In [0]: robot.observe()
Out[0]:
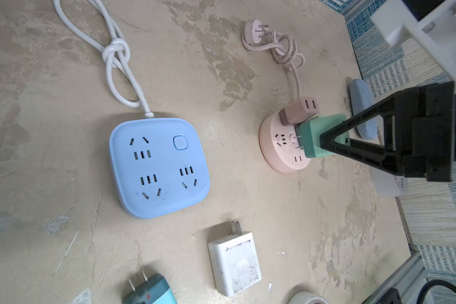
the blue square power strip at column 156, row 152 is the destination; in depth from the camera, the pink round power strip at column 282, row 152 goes closer
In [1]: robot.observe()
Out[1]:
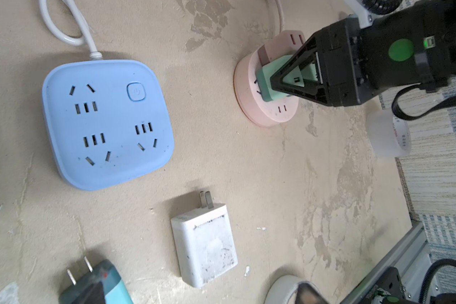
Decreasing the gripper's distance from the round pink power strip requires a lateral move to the right.
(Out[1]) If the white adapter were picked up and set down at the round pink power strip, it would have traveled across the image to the right.
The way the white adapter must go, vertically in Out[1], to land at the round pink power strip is up.
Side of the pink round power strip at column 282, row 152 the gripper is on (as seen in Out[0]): left
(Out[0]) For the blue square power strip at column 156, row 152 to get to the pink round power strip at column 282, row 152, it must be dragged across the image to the right.
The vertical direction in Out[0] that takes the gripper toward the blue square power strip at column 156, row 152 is up.
